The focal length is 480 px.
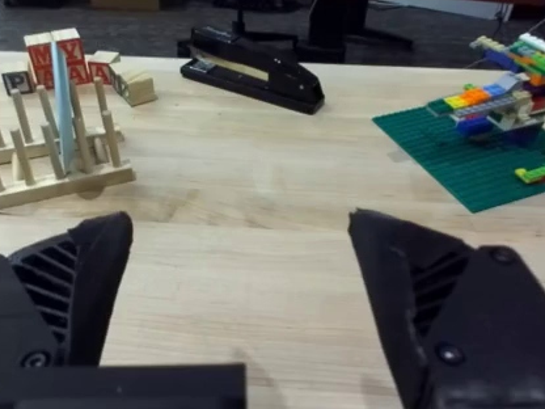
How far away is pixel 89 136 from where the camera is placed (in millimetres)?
466

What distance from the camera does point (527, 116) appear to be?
458mm

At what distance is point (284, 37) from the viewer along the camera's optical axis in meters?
2.65

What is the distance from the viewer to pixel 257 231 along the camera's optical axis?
0.40m

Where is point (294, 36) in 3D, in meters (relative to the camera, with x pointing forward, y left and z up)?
(2.646, -0.118, 0.937)

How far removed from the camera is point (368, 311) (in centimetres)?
34.7

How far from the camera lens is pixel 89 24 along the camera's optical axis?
2.83 metres

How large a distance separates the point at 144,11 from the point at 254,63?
9.238ft

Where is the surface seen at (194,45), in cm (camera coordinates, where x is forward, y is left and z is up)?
(56.3, 9.4, 19.1)

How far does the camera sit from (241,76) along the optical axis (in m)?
0.57

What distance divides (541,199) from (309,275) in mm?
233

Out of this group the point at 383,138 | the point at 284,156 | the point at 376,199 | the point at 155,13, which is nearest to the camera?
the point at 376,199

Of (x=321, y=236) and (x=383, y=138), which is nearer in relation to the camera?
(x=321, y=236)

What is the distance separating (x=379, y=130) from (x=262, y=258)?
224mm

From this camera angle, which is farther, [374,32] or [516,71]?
[374,32]

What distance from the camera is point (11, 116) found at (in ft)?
1.67

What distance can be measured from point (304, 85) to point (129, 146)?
0.20 meters
